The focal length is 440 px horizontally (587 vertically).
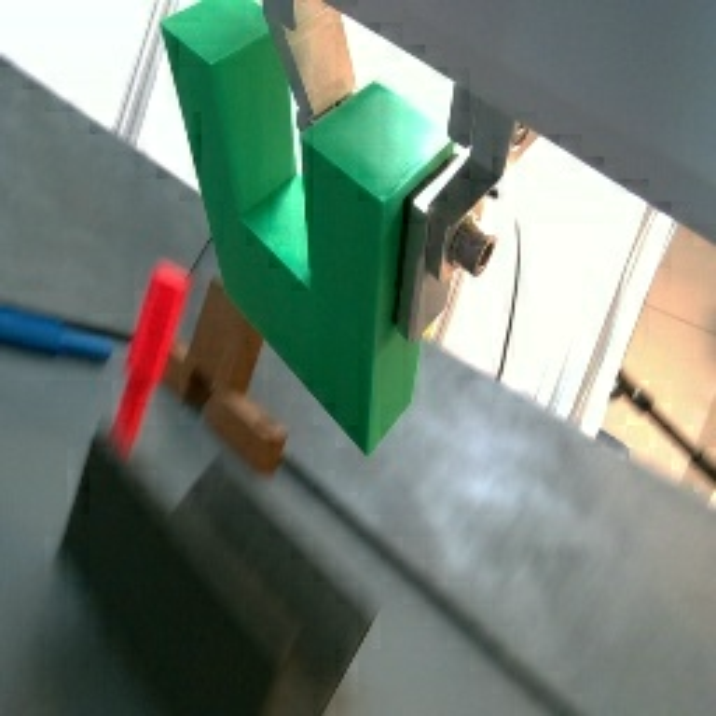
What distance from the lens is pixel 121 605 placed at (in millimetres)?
175

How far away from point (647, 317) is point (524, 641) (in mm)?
4560

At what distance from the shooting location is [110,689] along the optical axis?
0.522 feet

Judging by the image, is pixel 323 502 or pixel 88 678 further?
pixel 323 502

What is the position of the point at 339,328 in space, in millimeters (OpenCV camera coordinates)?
(-3, -8, 147)

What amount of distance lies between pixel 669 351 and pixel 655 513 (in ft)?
14.535

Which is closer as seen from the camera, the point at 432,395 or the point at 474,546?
the point at 474,546

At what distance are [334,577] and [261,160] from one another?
0.501 ft

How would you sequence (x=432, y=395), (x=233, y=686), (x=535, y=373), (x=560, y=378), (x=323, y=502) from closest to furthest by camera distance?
(x=233, y=686) < (x=323, y=502) < (x=432, y=395) < (x=560, y=378) < (x=535, y=373)

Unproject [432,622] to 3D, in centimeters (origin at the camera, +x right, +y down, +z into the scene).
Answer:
(6.1, 14.4, 32.0)

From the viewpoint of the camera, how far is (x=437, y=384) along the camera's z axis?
1.537 ft

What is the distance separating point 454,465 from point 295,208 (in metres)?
0.293

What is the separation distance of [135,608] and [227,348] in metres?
0.252

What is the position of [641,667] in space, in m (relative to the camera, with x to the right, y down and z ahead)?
(0.208, 0.163, 0.308)

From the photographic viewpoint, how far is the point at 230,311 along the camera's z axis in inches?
16.13

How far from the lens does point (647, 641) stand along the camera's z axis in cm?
31.8

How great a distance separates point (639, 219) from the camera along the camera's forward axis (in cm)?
49.3

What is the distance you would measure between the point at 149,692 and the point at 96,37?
41.79 inches

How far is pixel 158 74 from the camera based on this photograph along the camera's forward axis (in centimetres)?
93.4

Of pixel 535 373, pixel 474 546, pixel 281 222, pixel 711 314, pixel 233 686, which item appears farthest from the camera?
pixel 711 314

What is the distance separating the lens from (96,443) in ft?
0.634

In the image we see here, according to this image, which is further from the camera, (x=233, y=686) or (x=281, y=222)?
(x=281, y=222)

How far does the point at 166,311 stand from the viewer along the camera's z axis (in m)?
0.276
